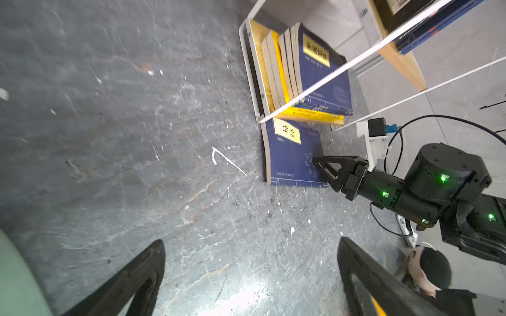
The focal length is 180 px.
To get the tool pointing straight at the yellow cover label at (313, 49), which way do I go and by how much? Roughly is fine.
=> right by 119 millimetres / up by 96 millimetres
from the fingertips, is the blue book at (292, 143) under 100 millimetres away
(Y/N)
=> N
Ignoring left-right and up-down, how far ahead of the fingers along the gripper's axis is the yellow cover label at (313, 49)? Roughly is fine.
=> 312 millimetres
